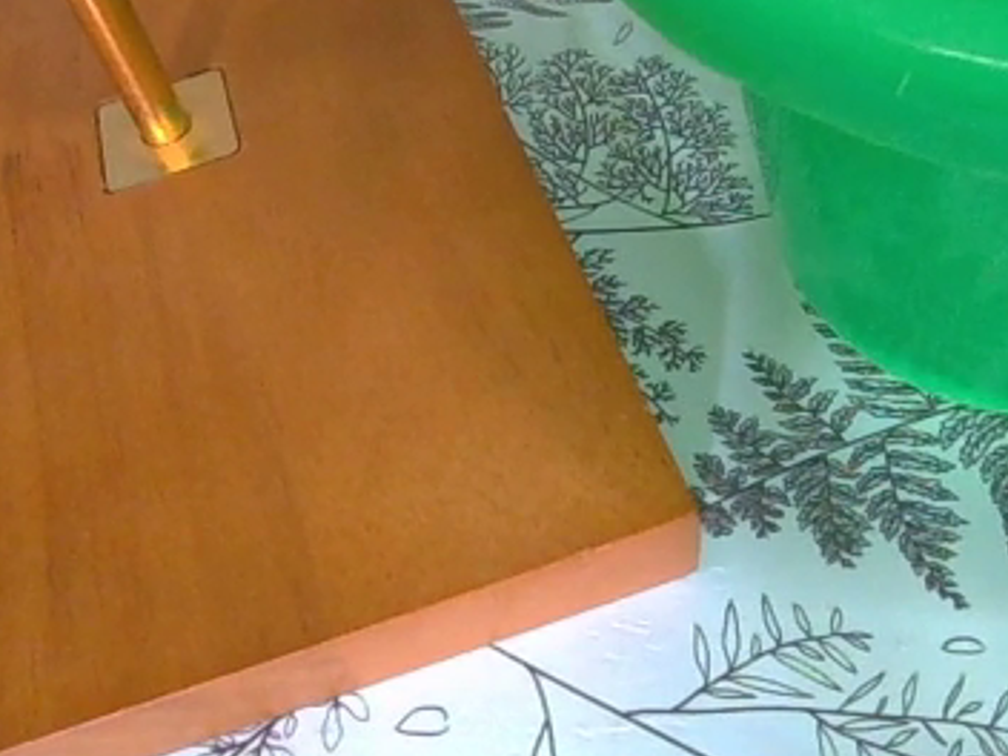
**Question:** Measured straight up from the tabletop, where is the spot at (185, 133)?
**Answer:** About 1.8 centimeters.

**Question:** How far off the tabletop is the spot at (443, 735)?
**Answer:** About 0.0 centimeters.

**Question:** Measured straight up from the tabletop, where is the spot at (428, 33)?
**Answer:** About 1.8 centimeters.

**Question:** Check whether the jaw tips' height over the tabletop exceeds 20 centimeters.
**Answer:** No.

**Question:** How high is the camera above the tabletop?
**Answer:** About 15.4 centimeters.

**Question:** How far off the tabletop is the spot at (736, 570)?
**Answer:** About 0.0 centimeters.

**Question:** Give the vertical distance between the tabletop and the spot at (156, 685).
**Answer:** About 1.7 centimeters.

